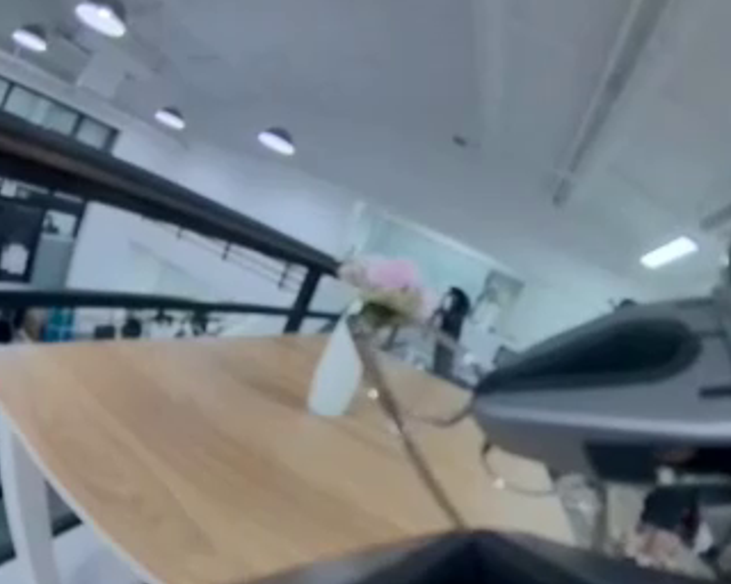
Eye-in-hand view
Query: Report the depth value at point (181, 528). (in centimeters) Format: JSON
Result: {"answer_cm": 23.8}
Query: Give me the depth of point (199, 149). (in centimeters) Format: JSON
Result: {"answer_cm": 609.0}
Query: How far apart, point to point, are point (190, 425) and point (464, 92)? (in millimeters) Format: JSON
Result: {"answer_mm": 4289}
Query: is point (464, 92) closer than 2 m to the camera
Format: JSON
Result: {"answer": false}
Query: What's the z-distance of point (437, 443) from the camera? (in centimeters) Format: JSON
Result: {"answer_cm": 60.7}
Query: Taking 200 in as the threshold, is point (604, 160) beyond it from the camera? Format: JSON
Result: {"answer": false}
